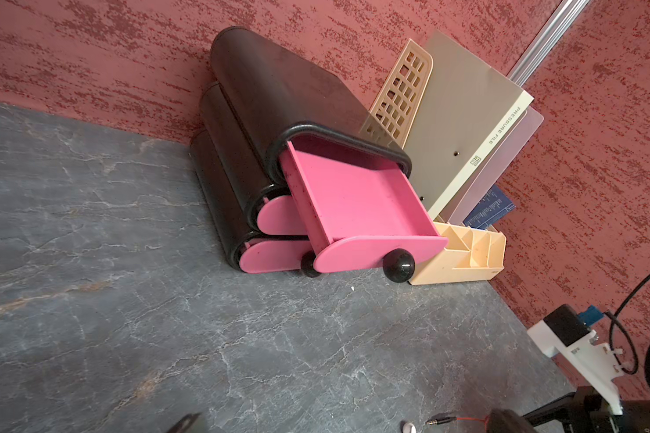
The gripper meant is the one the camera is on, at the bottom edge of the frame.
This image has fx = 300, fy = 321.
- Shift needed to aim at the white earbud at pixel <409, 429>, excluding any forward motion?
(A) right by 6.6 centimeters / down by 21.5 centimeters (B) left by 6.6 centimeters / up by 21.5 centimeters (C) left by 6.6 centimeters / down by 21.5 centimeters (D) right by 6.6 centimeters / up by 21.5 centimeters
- A
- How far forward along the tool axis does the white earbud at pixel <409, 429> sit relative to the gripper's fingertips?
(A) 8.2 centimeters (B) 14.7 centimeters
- B
